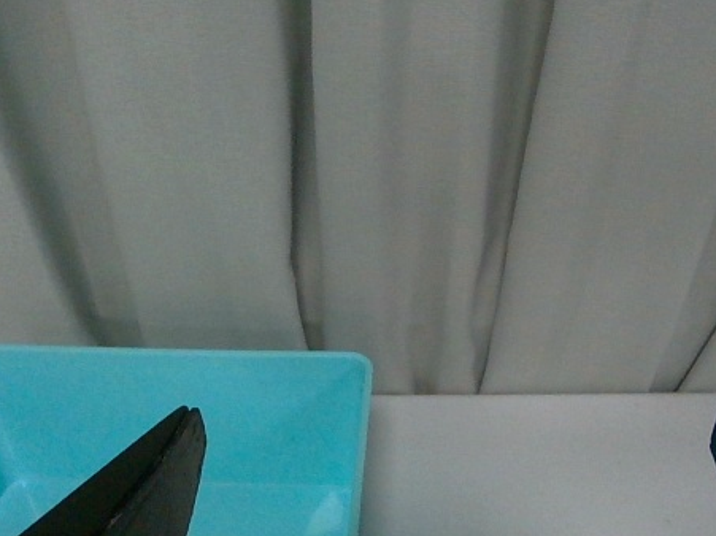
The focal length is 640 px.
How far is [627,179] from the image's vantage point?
35.8 centimetres

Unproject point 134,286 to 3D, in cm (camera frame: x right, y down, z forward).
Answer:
(-14.5, 1.2, 42.0)

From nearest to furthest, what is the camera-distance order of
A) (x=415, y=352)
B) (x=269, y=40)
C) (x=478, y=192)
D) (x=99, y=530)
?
(x=99, y=530) → (x=269, y=40) → (x=478, y=192) → (x=415, y=352)

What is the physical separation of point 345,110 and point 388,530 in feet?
0.812

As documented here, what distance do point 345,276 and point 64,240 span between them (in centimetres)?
17.8

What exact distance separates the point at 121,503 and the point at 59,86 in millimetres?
333

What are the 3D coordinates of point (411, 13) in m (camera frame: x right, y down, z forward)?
(0.027, -0.127, 0.315)

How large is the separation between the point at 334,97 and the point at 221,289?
0.494 ft

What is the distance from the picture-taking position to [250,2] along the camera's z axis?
0.314 m

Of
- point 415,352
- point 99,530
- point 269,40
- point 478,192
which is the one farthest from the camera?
point 415,352

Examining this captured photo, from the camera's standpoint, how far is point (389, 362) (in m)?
0.459

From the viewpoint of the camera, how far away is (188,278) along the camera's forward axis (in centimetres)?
41.2

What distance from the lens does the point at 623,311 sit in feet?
1.380

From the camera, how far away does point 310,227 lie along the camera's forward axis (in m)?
0.399

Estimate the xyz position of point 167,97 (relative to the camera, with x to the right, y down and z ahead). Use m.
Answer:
(-0.100, -0.090, 0.341)

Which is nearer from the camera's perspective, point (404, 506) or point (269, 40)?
point (269, 40)

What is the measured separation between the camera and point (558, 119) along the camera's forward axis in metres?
0.340

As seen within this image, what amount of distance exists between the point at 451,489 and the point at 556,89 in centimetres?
25.2

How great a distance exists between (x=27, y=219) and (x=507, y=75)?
0.288 m

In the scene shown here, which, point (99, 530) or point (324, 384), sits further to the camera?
point (324, 384)

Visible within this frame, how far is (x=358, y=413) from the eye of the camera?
0.341 m

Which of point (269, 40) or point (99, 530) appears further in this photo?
point (269, 40)

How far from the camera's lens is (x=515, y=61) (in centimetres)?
34.5
